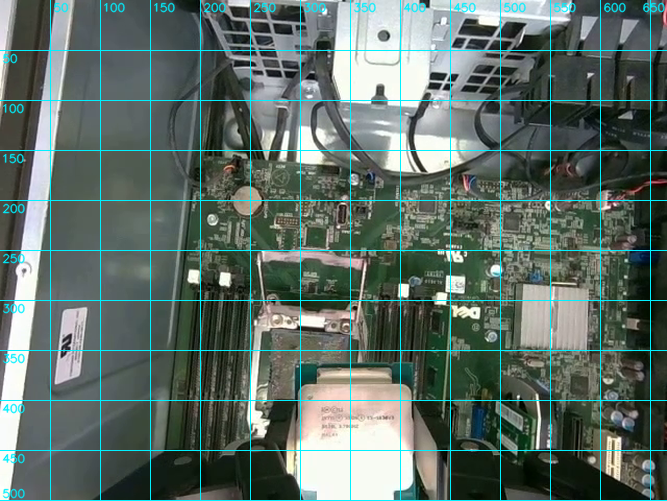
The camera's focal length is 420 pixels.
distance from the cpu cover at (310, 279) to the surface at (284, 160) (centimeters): 9.0
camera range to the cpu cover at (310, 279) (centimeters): 28.1
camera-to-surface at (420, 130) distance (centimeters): 29.9
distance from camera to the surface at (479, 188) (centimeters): 28.4
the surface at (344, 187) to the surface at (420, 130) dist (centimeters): 7.2
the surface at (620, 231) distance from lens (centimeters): 28.0
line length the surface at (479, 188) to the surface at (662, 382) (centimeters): 16.4
